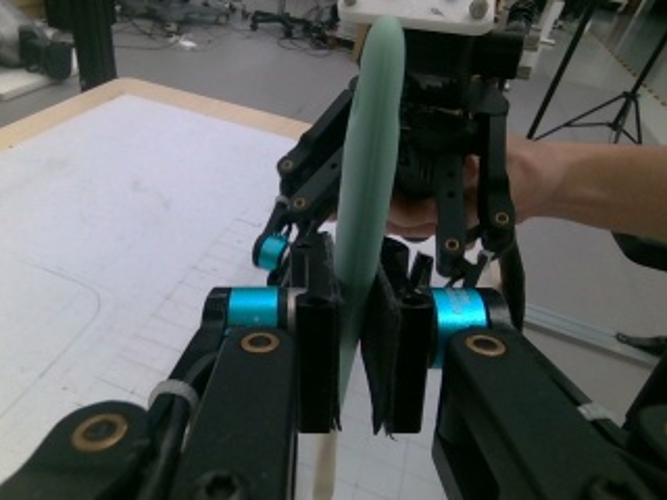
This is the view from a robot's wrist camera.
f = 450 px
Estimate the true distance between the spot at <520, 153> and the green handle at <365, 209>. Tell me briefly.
roughly 19.7 cm

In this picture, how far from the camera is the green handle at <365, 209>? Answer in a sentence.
Its depth is about 8.4 cm.

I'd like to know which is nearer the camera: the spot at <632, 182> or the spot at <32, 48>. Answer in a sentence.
The spot at <632, 182> sits closer.

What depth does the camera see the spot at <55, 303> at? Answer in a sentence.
It's 30.6 cm away.

